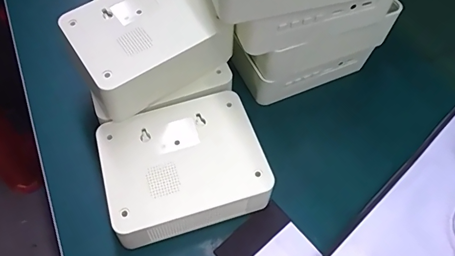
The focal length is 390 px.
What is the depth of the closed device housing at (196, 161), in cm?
35.9
